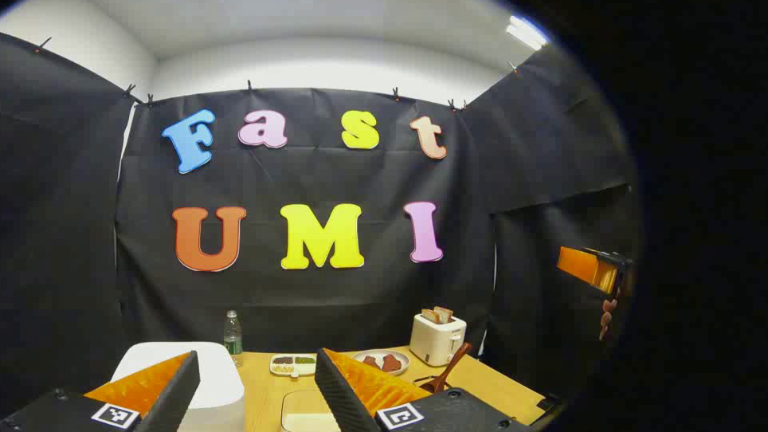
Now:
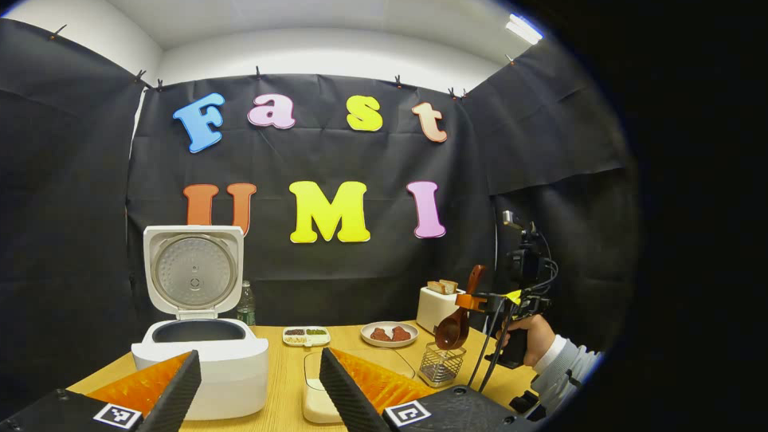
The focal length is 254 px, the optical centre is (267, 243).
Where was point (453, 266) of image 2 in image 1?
[450, 292]
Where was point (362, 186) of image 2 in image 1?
[357, 209]
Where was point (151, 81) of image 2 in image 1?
[141, 96]
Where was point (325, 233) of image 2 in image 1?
[317, 259]
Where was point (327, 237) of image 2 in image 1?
[319, 263]
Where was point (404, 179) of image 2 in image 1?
[401, 200]
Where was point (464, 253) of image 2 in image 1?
[461, 278]
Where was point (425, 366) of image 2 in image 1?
hidden
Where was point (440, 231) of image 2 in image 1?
[438, 255]
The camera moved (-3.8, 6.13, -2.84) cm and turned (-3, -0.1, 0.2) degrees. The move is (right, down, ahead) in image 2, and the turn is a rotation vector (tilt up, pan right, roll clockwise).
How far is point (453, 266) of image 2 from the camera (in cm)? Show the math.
Match in image 1: (450, 292)
Lens distortion: too large to triangulate
Depth: about 88.9 cm
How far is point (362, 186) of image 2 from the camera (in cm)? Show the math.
Match in image 1: (357, 209)
Lens distortion: too large to triangulate
Depth: about 98.4 cm
